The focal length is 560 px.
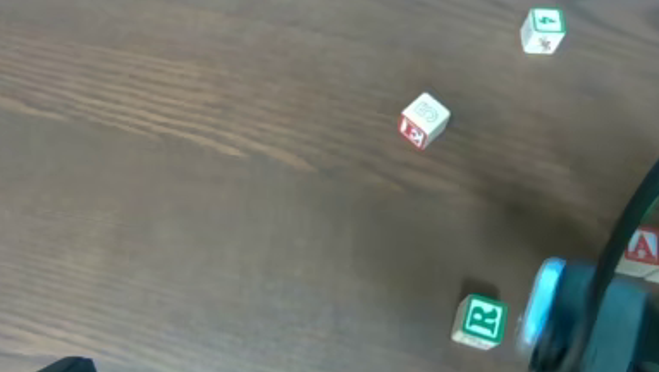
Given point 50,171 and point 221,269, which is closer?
point 221,269

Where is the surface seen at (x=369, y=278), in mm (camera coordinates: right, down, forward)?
(31, 72, 437)

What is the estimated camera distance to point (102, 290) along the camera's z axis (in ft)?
1.413

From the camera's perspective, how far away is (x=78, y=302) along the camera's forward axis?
0.427m

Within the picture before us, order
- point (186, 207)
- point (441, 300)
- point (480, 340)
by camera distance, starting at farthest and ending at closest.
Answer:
point (186, 207) → point (441, 300) → point (480, 340)

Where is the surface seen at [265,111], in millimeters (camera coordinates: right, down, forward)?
(-56, -66, 497)

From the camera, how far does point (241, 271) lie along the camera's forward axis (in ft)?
1.438

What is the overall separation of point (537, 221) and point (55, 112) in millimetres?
422

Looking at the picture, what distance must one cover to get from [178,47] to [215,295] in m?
0.237

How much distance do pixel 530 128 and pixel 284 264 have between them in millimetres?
249

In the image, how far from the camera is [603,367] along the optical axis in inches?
10.31

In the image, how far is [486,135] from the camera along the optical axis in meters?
0.491

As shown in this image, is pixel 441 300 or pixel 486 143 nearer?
pixel 441 300

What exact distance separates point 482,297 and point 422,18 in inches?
11.13

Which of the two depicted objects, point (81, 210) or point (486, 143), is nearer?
point (81, 210)

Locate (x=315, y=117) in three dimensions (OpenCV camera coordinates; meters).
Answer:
(-0.012, -0.060, 0.495)

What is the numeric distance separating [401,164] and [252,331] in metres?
0.184

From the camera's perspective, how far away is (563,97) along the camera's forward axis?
50.8cm

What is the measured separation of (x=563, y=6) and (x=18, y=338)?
0.565 metres

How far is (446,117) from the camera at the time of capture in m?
0.464

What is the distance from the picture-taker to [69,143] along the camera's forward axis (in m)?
0.481

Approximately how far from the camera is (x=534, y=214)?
46.0 centimetres

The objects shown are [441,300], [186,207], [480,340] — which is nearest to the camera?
[480,340]
